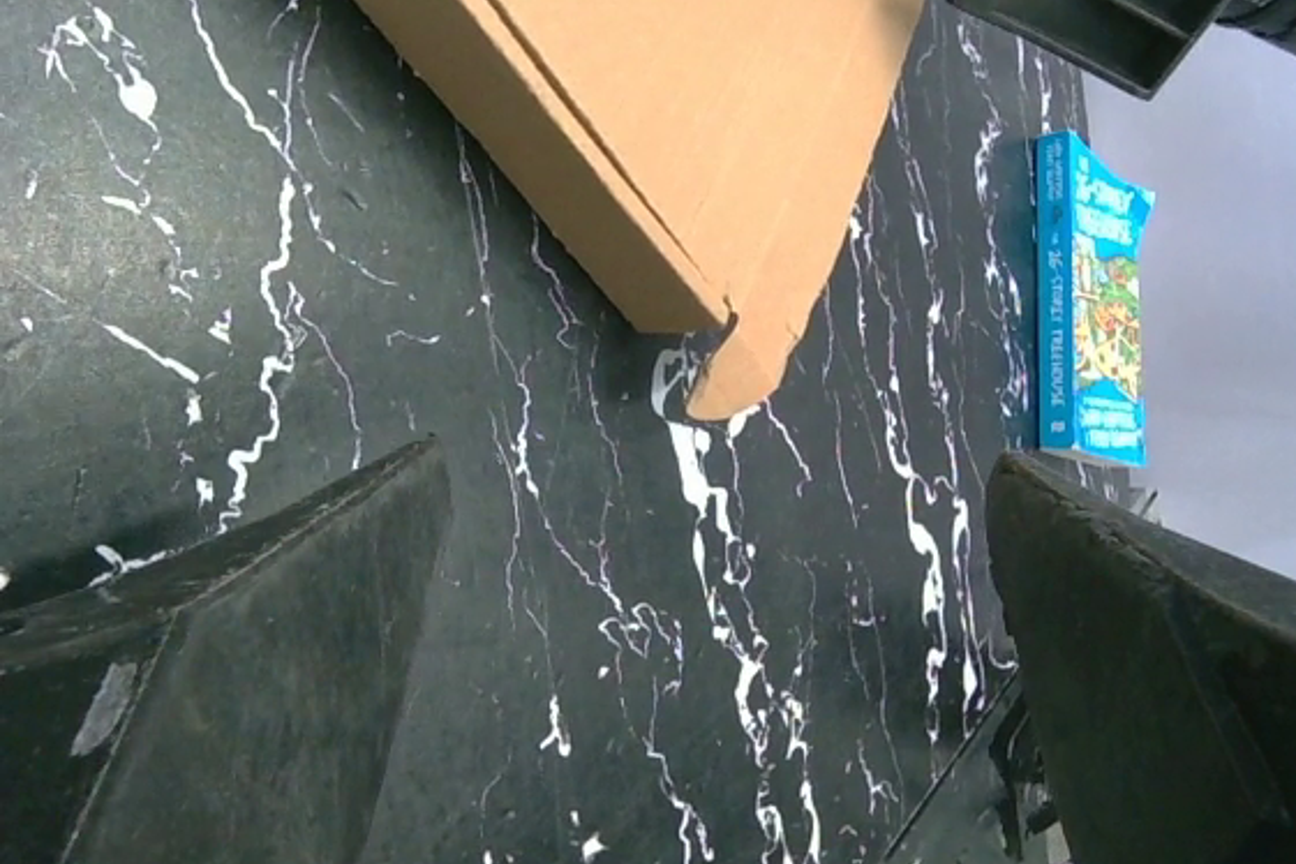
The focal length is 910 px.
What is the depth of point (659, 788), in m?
0.250
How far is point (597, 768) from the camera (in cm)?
23.2
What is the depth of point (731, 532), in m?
0.285
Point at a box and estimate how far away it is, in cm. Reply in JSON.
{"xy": [1091, 211], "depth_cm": 57.9}
